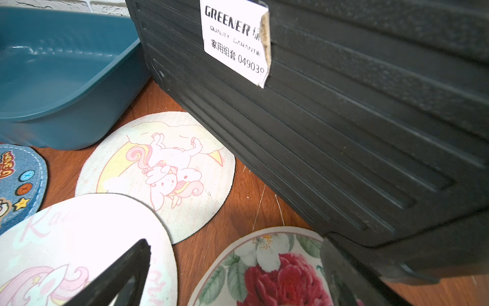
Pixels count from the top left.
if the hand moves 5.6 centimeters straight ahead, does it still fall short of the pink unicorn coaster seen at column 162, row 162 yes
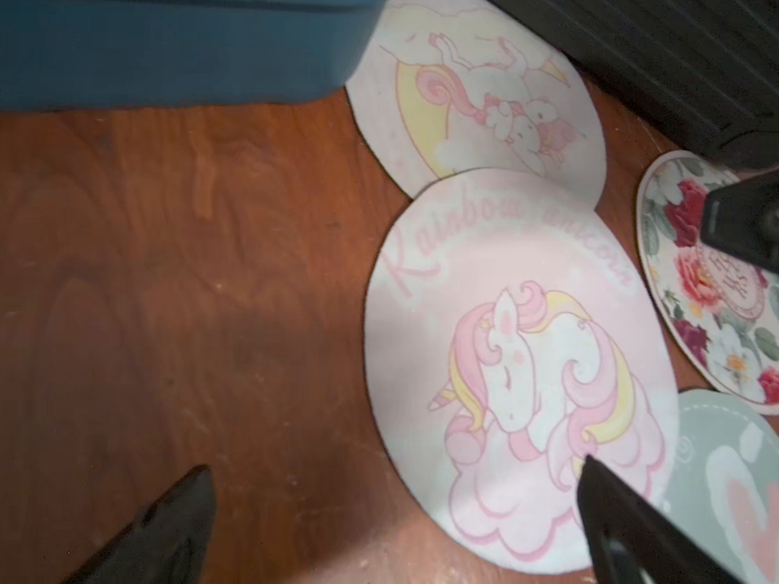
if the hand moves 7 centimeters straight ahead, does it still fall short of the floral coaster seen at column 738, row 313 yes
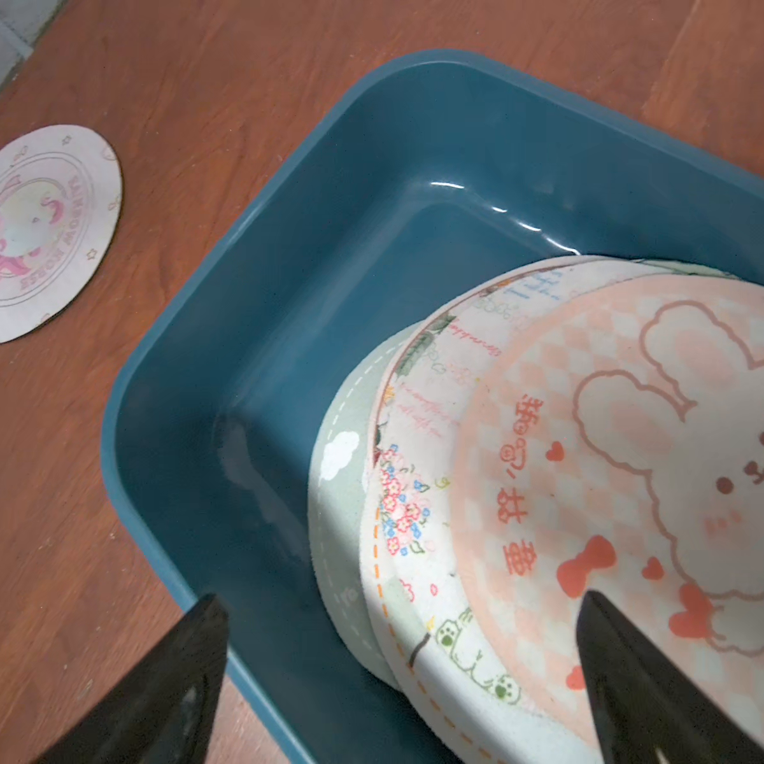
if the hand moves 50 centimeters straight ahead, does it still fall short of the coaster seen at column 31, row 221 no
